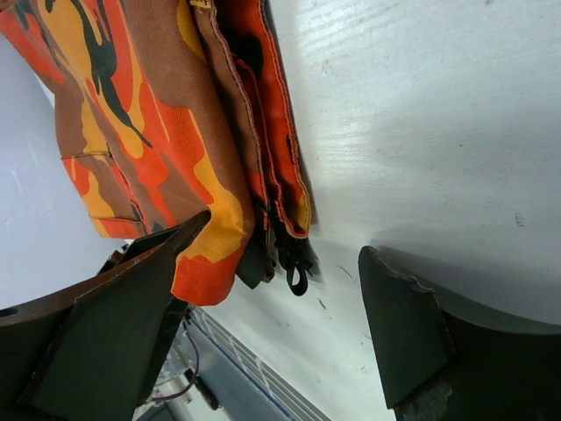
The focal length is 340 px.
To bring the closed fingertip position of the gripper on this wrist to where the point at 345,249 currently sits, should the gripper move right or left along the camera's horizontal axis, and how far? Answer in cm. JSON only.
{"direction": "right", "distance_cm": 3.8}

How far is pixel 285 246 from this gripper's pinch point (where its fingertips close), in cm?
4.8

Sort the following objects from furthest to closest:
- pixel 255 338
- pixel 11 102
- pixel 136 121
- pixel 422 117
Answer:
pixel 11 102 → pixel 255 338 → pixel 136 121 → pixel 422 117

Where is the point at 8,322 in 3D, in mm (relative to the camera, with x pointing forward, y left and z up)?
(65, 52, -20)

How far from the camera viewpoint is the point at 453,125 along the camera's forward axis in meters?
0.098

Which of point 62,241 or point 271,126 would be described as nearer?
point 271,126

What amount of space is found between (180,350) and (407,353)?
1035 mm

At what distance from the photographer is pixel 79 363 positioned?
0.261ft

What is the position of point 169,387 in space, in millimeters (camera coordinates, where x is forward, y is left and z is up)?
(1205, 393, -606)

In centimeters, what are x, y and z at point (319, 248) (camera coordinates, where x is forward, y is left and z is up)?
(18.5, -2.1, -1.8)

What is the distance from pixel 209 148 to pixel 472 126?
0.109m

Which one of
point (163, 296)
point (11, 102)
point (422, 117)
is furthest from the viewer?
point (11, 102)

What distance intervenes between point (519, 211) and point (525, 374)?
5.7 cm

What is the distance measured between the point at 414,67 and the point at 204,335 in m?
0.617

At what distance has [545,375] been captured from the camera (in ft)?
0.164

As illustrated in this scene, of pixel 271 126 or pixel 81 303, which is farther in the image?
pixel 271 126

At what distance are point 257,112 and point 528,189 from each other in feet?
0.349

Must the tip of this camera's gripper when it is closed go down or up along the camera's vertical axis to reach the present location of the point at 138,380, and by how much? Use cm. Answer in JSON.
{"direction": "down", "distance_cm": 3.8}

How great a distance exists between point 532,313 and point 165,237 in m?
0.222

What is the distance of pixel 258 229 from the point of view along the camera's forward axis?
189mm

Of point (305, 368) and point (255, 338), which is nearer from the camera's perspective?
point (305, 368)

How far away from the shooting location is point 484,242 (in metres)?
0.108

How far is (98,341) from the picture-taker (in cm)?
8.8

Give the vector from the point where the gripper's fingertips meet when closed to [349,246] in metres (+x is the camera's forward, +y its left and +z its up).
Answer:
(0.014, -0.039, 0.002)

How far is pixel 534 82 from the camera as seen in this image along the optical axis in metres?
0.079

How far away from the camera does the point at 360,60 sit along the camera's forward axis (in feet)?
0.365

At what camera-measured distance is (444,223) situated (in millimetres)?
116
